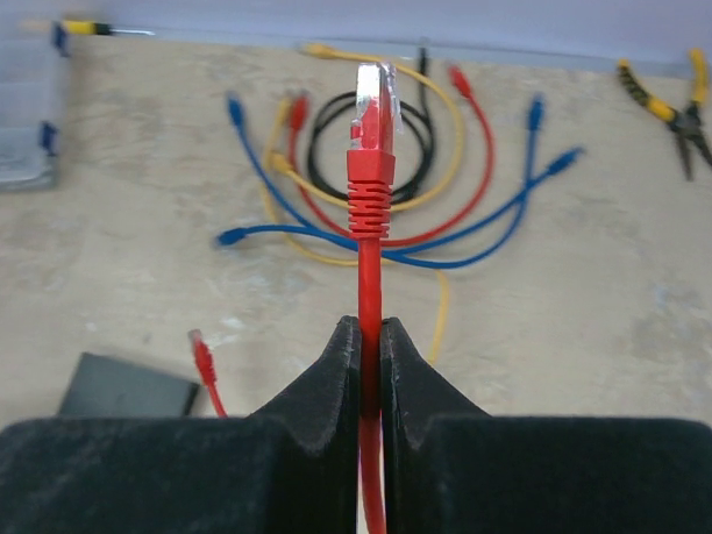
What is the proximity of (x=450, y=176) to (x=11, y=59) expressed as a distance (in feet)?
1.46

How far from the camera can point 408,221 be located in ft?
1.62

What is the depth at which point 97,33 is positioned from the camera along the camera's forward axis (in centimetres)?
57.4

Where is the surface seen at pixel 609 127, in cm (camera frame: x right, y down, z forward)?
(26.9, -14.9, 52.6)

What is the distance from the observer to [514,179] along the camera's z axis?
19.98 inches

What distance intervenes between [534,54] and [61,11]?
0.54 meters

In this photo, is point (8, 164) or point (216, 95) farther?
point (216, 95)

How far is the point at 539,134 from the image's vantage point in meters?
0.52

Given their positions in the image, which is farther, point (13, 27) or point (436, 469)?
point (13, 27)

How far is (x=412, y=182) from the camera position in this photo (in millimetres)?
499

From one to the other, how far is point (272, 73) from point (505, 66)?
25.5cm

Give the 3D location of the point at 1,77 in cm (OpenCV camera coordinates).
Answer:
(-34.2, -18.3, 50.0)

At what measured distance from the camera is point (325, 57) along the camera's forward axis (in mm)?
553

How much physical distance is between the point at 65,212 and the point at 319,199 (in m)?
0.25

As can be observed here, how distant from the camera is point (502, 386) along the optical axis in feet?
1.46

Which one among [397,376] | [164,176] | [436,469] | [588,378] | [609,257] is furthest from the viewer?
[164,176]

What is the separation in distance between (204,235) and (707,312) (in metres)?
0.49

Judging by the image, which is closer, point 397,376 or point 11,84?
point 397,376

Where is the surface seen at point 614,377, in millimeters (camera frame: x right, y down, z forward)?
(235, 100, 445)

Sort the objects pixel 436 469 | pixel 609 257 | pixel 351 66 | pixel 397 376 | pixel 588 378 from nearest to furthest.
pixel 436 469, pixel 397 376, pixel 588 378, pixel 609 257, pixel 351 66

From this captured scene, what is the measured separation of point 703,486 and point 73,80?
0.65m

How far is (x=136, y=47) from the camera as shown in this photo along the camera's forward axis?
562mm

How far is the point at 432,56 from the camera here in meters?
0.56
